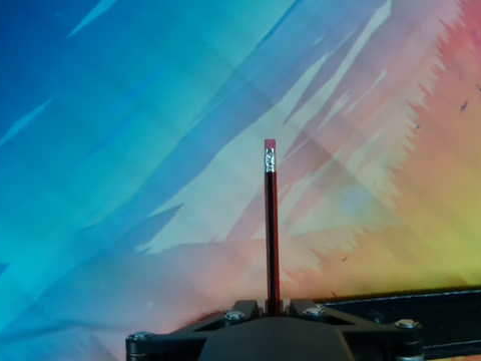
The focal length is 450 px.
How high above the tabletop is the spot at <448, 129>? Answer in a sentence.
Relative to the tabletop, the height of the spot at <448, 129> is 0.0 in.
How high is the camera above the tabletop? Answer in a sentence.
The lens's height over the tabletop is 12.5 in.
